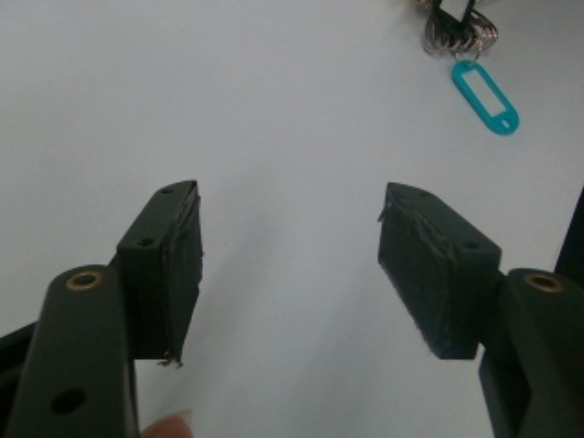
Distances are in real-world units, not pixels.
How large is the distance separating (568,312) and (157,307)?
73mm

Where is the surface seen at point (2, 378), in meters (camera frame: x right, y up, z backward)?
(-0.050, -0.028, -0.065)

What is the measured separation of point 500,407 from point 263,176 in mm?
124

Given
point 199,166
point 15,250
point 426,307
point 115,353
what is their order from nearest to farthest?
1. point 115,353
2. point 426,307
3. point 15,250
4. point 199,166

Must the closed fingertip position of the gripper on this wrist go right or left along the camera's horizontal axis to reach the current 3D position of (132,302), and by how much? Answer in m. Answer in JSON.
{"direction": "left", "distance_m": 0.030}

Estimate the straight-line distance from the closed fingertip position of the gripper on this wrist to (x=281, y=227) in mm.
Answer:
58

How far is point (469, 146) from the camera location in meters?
0.207

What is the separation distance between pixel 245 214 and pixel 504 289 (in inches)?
4.17

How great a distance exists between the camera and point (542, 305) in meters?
0.069

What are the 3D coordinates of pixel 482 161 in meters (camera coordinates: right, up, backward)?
(0.096, 0.029, -0.205)

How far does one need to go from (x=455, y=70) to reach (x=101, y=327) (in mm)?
219

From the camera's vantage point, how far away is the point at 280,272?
6.22 inches

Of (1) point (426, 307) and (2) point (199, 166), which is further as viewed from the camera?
(2) point (199, 166)

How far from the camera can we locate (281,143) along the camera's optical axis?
17.9cm

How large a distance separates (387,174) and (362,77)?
5.5 cm

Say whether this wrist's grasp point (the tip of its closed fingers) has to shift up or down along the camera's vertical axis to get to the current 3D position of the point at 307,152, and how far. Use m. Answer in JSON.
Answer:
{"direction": "up", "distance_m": 0.026}

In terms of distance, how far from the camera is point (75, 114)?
15.9 centimetres

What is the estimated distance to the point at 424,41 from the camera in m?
0.225

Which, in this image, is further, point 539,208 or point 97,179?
point 539,208

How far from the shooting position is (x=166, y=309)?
7.8 cm

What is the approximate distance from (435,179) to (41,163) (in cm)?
17.2

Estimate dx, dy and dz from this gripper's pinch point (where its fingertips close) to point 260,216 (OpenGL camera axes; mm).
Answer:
(-11, -3, -57)

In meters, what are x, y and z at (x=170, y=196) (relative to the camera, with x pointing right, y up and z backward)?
(-0.031, 0.006, -0.099)

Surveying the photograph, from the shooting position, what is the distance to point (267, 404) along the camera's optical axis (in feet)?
0.460

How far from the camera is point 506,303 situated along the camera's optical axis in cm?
7.4

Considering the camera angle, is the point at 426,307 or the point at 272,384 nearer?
the point at 426,307

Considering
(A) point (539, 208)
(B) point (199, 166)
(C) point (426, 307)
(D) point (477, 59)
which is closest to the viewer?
(C) point (426, 307)
